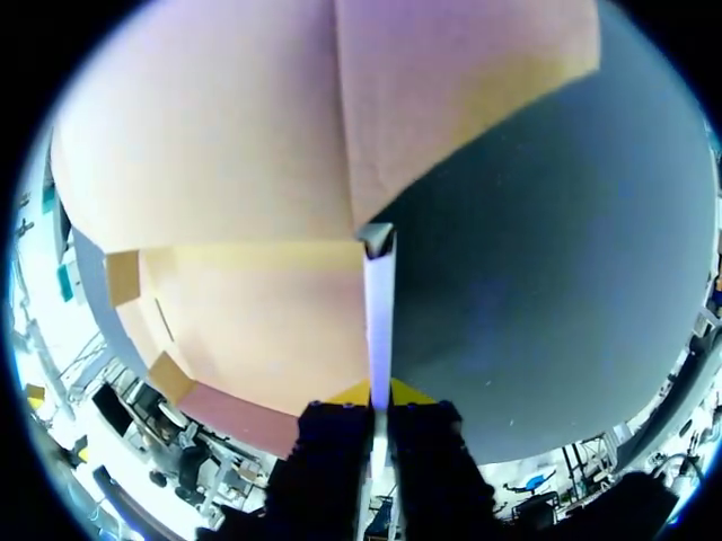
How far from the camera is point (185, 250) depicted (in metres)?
0.106

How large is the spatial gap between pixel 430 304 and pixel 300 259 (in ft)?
0.218

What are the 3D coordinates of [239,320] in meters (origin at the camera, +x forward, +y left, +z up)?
(0.119, 0.079, -0.018)

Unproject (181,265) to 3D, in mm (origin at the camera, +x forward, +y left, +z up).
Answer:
(110, 124, 15)

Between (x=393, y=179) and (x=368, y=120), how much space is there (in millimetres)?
28

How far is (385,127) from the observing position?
76mm

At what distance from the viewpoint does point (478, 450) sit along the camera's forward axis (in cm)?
17.2

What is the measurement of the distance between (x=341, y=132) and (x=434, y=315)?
97mm

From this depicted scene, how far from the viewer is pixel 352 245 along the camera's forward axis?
9.4 cm

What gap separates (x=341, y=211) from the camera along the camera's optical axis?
0.299 feet

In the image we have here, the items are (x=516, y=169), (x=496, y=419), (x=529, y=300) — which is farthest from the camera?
(x=496, y=419)

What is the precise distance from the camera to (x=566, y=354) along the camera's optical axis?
12.0 cm

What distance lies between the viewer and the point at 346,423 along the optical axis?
68 millimetres

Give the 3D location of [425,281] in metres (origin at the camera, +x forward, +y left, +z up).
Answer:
(0.113, -0.023, 0.004)

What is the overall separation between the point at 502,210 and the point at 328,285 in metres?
0.087

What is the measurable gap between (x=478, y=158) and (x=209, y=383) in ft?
0.841

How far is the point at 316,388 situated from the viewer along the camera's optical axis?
0.133m

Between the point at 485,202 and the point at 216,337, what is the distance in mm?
178

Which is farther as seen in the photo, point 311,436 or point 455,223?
point 455,223

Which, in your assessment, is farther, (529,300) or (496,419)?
(496,419)

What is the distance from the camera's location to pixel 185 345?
0.474ft

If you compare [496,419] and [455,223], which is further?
[496,419]

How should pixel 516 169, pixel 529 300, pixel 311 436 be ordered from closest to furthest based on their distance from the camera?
pixel 311 436
pixel 516 169
pixel 529 300
